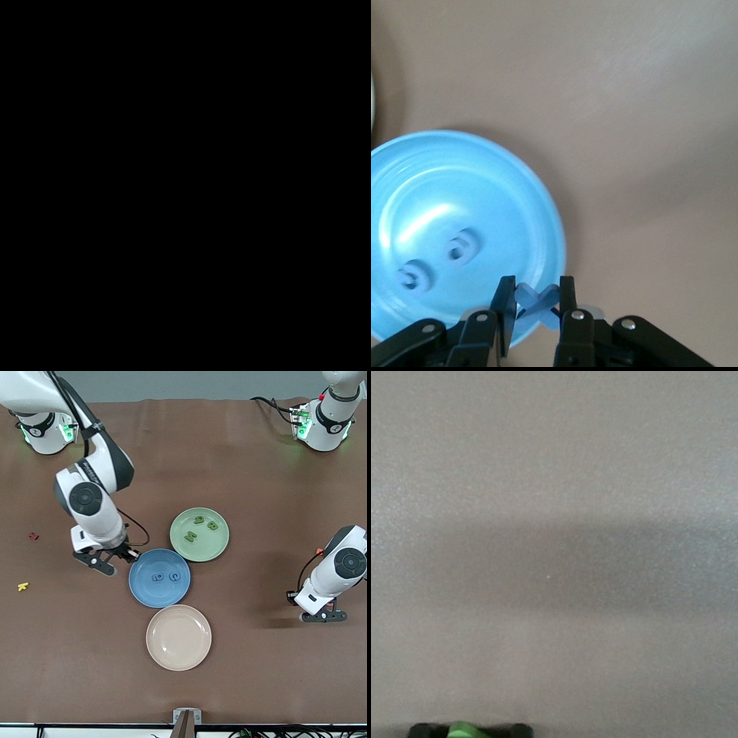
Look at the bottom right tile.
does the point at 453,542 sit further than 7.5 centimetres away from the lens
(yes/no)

yes

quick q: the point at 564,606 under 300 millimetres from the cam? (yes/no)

yes

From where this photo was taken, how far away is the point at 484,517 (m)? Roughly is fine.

Looks like 0.15 metres.

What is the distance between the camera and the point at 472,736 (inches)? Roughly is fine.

6 inches, roughly.

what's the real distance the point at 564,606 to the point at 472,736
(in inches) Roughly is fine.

About 2 inches apart.

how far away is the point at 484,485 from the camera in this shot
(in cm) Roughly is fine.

Its depth is about 15 centimetres.

